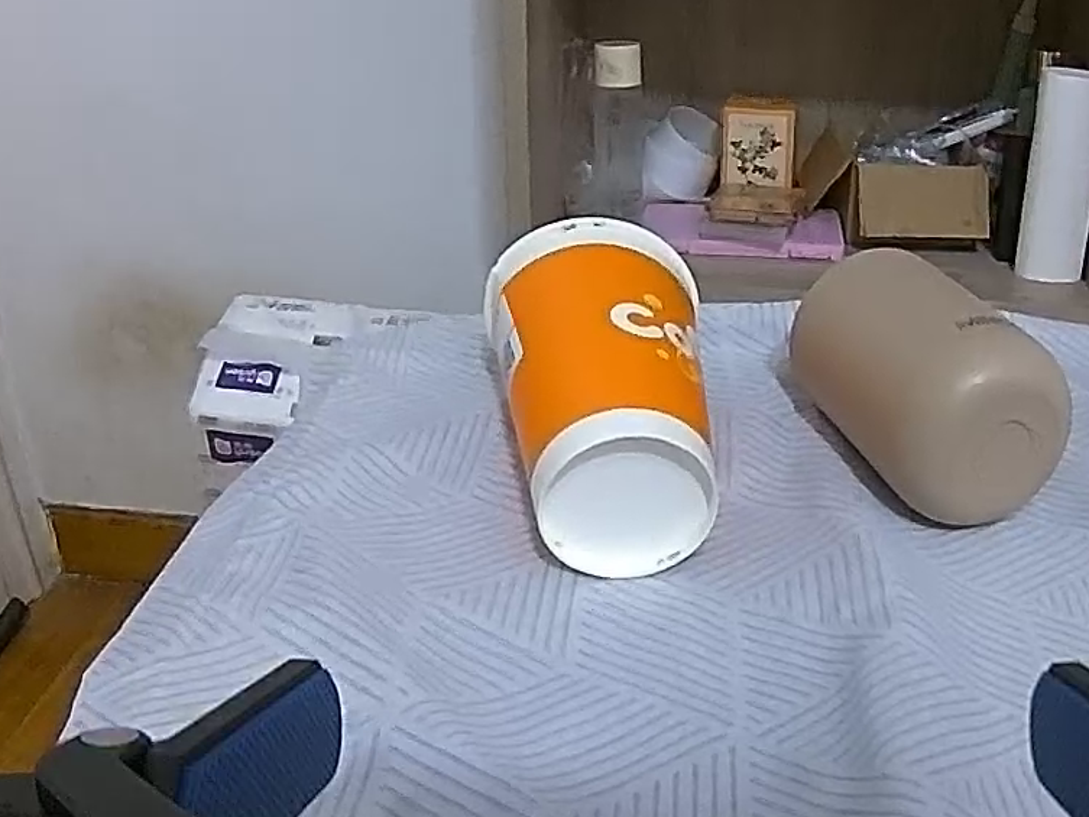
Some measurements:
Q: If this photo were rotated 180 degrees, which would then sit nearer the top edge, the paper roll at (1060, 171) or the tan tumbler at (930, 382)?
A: the tan tumbler
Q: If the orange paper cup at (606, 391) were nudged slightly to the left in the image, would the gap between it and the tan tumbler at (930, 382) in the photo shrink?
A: no
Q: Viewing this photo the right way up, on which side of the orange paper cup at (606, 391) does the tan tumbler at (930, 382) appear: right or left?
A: right
